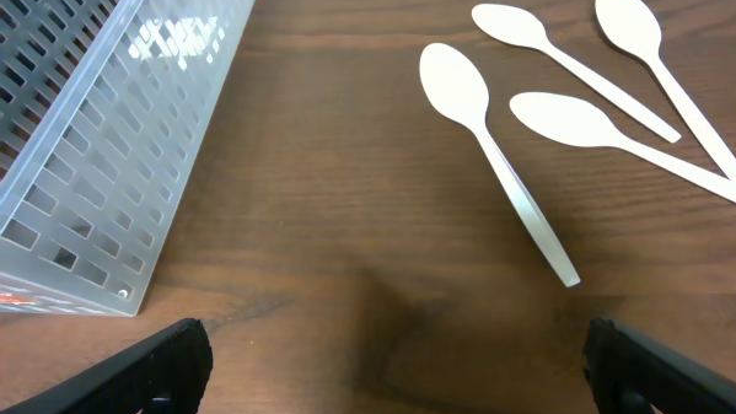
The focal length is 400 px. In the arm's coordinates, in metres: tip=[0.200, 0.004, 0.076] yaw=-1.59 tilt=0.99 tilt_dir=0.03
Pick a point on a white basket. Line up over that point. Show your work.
White basket: pixel (118, 50)
Where the gripper would land: (403, 396)
Gap right in the image ≈ -0.124 m
Gap up in the image ≈ 0.130 m
Image right, in the arm's axes = (cos(yaw), sin(yaw)) = (cos(-1.59), sin(-1.59)) = (-0.019, -1.000)
Image up, in the arm's axes = (-sin(yaw), cos(yaw)) = (1.000, -0.019)
Move = gap right × image right + gap up × image up = -0.124 × (-0.019, -1.000) + 0.130 × (1.000, -0.019) = (0.132, 0.122) m
Target = tip + move = (0.200, 0.004) + (0.132, 0.122) = (0.332, 0.126) m
Distance to move = √(0.132² + 0.122²) = 0.180 m
Lined up before moving (within 0.02 m)? 0.180 ≥ 0.02, so no
